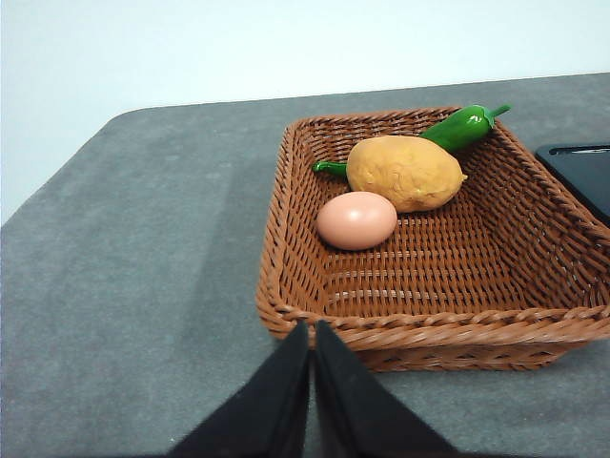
Distance, the potato at column 404, row 171 to the egg at column 357, row 218 (m)? Number only.

0.058

Distance, the green pepper at column 462, row 125 to the wicker basket at column 286, row 286 (m)? Number only.

0.232

Could you tell me the width of the egg (m)? Number only.

0.059

From where this photo was taken, how far away is the wicker basket (m)? Number only.

0.236

Ranking the green pepper and the egg by distance from the camera, which comes out farther?

green pepper

